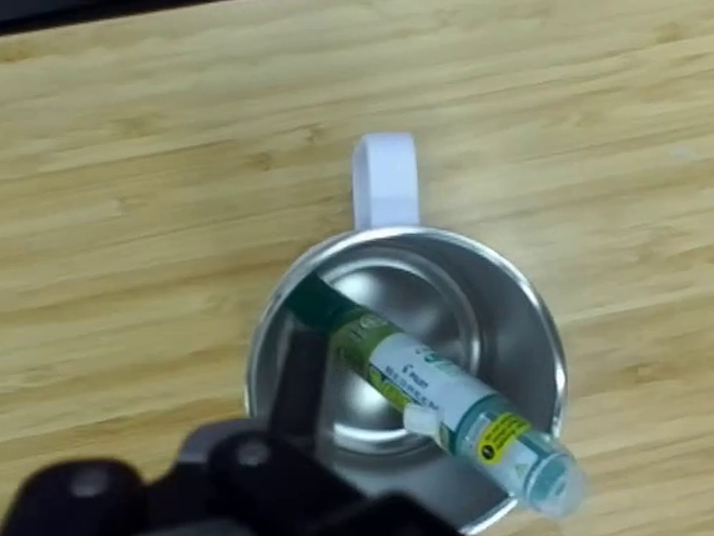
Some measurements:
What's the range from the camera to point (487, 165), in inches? 13.5 inches.
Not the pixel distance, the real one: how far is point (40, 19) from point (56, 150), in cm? 93.0 centimeters.
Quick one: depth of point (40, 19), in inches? 46.3 inches.
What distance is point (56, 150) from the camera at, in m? 0.335 meters.
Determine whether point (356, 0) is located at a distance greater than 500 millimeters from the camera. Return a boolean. False
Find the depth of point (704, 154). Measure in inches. 13.7 inches.
